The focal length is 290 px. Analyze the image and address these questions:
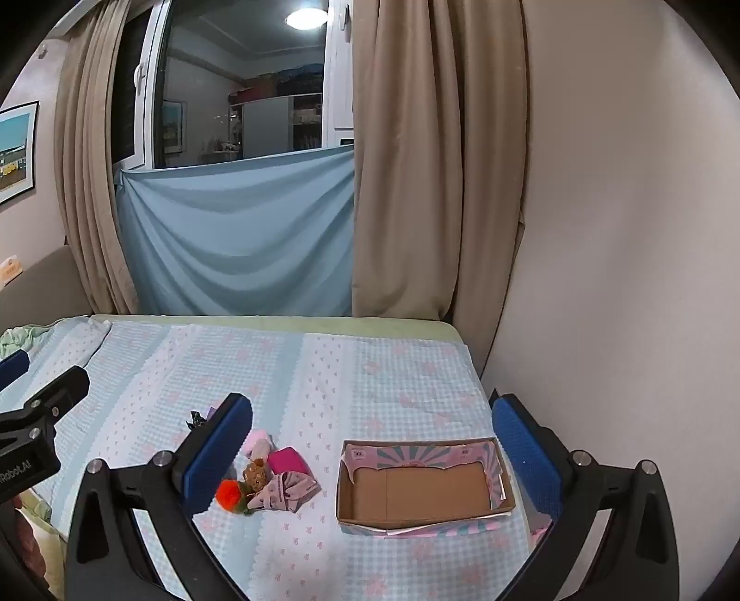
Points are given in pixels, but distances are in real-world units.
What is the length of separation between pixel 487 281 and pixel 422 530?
794mm

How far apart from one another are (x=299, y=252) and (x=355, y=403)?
686mm

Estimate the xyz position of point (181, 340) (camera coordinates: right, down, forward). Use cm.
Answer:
(-67.9, 9.4, 86.3)

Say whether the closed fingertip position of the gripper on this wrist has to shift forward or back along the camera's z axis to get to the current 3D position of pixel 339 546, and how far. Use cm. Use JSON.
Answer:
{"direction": "forward", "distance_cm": 26.6}

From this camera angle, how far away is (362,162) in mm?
807

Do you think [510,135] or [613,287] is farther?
[510,135]

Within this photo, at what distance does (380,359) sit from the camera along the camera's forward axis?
845mm

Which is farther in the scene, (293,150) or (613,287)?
(293,150)

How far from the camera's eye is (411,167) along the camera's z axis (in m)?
0.772

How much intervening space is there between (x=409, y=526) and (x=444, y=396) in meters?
0.394

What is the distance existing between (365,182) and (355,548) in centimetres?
94.4

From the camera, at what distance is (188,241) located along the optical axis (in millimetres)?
1046

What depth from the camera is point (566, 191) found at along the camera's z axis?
562mm

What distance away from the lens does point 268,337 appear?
911 millimetres

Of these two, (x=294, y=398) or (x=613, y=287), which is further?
(x=294, y=398)

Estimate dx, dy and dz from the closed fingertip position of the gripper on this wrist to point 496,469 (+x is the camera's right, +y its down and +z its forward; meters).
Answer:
(0.250, 0.269, 0.332)

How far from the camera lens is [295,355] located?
846mm

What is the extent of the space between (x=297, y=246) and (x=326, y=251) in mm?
123

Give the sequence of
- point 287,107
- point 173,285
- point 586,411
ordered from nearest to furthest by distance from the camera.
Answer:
point 586,411, point 287,107, point 173,285

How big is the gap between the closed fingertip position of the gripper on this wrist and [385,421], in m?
0.572

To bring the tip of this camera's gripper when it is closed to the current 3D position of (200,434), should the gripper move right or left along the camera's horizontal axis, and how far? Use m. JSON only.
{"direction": "left", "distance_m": 0.056}

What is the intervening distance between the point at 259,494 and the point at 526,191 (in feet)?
3.598

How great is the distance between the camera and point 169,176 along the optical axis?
89.1 cm

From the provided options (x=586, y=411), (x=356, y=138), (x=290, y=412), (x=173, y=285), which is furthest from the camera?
(x=173, y=285)

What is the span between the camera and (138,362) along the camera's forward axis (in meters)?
0.751

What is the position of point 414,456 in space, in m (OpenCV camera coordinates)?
(0.090, 0.282, 0.516)

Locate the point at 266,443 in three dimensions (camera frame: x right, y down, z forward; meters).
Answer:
(-0.233, 0.289, 0.567)
